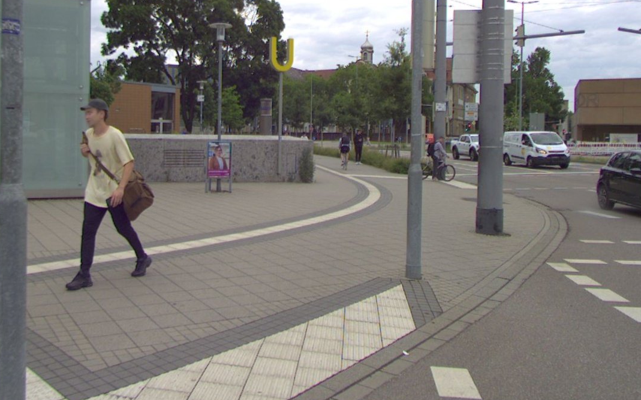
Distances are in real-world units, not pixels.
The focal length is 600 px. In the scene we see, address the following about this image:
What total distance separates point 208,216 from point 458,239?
406 centimetres

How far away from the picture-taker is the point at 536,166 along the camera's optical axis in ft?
111

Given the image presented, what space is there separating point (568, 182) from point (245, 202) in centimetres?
1513

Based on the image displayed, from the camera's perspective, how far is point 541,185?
22.3m

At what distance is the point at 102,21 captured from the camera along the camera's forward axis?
63629 millimetres

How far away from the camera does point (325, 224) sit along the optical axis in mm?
10199

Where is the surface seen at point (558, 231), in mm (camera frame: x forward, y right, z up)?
(11276, 4111, -493)

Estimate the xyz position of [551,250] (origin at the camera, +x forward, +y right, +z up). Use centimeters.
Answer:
(939, 333, -67)

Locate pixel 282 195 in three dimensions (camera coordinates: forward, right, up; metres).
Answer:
(14.40, -0.94, 0.11)

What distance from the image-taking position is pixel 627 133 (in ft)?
221

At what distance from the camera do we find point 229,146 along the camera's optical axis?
58.7 feet

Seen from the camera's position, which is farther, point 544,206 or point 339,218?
point 544,206

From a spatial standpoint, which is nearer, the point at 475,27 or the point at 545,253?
the point at 545,253

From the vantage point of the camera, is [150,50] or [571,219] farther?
[150,50]

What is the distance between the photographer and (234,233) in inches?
348

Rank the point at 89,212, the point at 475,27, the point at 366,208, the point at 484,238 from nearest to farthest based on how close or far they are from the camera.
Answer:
the point at 89,212 → the point at 484,238 → the point at 475,27 → the point at 366,208

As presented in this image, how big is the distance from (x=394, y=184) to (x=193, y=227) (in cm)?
1146

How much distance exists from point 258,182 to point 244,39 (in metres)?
42.8

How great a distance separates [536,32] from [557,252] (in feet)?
61.2

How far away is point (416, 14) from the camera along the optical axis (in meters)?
6.78

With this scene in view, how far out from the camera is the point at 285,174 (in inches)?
743

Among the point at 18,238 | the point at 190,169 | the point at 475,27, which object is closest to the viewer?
the point at 18,238

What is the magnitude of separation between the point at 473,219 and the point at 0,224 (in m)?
8.50
